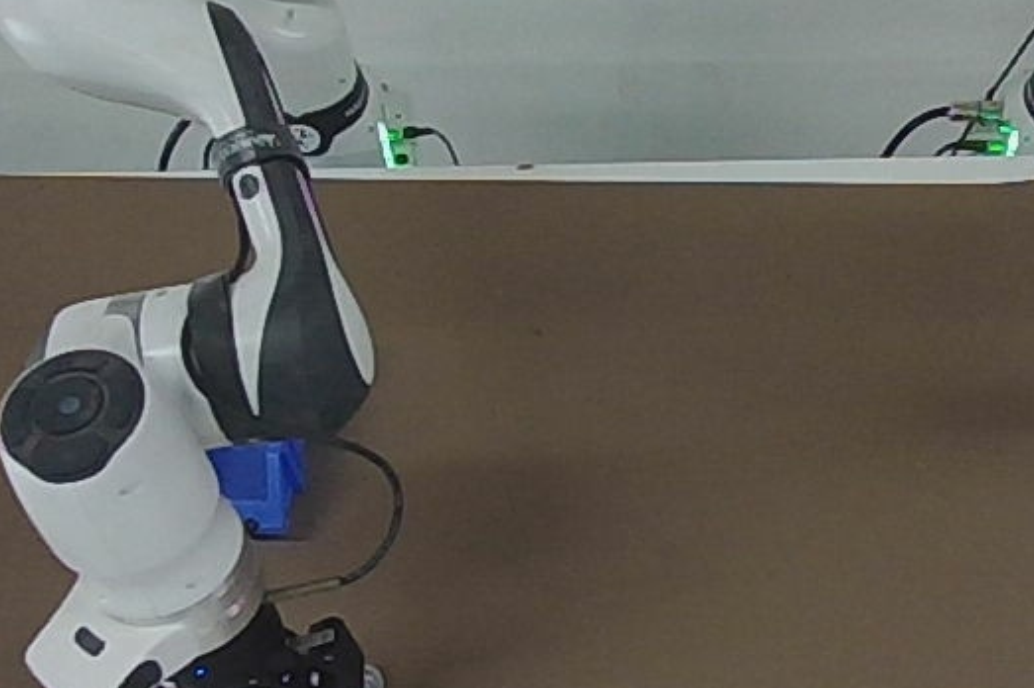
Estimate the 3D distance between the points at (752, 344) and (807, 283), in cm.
9.3
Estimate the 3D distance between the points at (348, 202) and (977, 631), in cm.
73.3
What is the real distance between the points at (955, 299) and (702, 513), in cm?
33.7
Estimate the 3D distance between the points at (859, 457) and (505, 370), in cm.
32.6
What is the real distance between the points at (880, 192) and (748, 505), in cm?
40.2
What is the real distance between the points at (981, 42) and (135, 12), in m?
1.468
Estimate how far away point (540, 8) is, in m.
1.802
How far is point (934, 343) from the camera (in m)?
1.128
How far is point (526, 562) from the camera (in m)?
0.986
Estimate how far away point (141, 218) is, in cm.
120.1
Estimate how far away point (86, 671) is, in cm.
65.7
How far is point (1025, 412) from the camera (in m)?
1.081
